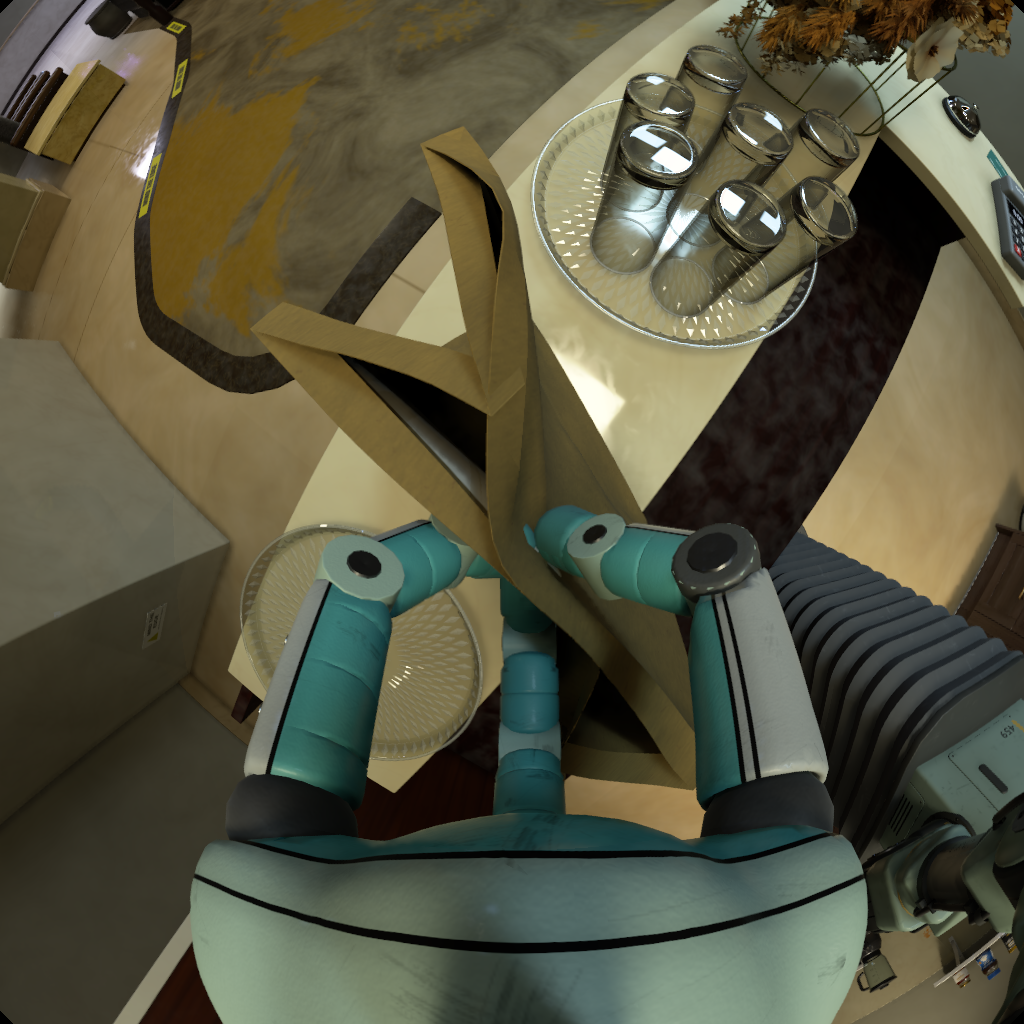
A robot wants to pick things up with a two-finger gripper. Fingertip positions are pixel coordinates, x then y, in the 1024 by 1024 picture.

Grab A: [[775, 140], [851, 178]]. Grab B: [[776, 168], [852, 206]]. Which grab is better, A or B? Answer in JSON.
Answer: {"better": "A", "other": "slips"}

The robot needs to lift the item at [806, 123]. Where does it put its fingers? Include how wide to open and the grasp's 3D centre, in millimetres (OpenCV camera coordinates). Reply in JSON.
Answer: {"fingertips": [[780, 120], [848, 184]], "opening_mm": 72, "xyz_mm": [235, -279, 189]}

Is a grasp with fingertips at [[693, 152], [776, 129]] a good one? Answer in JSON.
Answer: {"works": true}

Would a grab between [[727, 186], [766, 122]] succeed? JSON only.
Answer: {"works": true}

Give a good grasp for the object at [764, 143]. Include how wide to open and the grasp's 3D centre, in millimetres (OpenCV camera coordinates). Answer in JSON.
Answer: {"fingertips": [[704, 122], [786, 179]], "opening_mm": 72, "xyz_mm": [168, -260, 199]}

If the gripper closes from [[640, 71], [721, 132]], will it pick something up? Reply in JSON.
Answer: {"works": false, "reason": "slips"}

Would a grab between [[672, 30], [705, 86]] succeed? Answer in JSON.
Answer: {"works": false, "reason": "finger_hits_object"}

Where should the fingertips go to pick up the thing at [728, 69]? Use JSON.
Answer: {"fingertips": [[666, 68], [746, 105]]}

